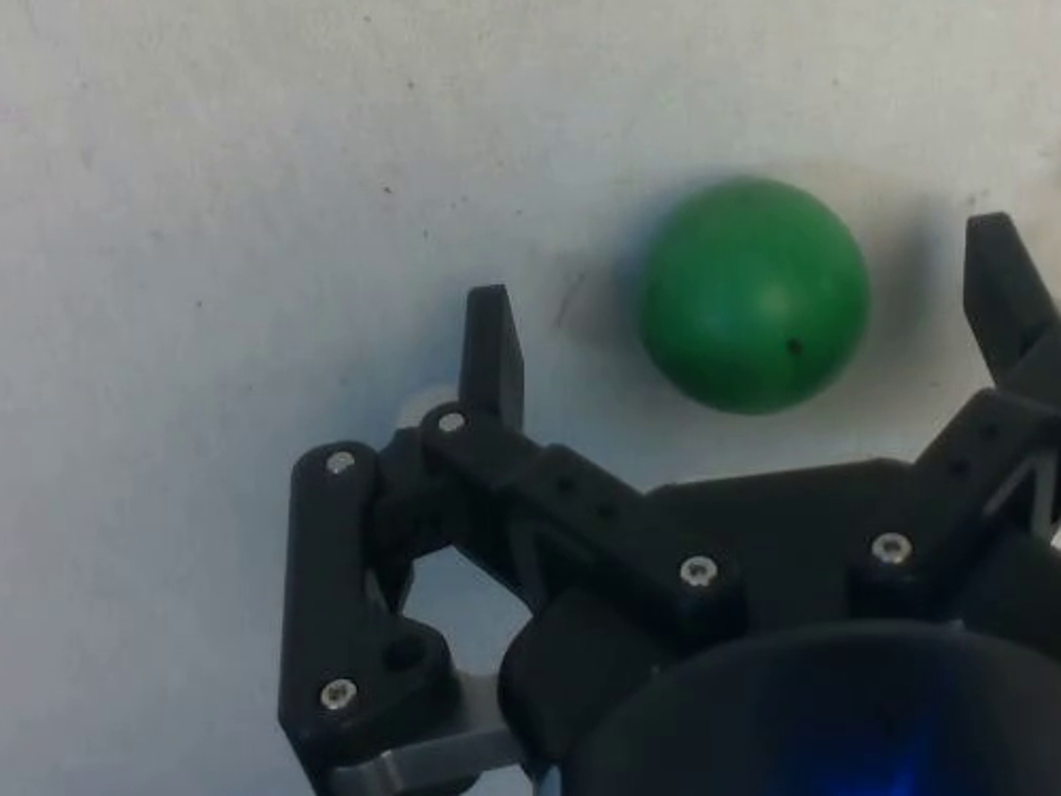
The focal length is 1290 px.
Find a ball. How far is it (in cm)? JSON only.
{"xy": [758, 293], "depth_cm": 21.8}
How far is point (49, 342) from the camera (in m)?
0.267
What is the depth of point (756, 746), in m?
0.113
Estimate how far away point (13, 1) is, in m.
0.224
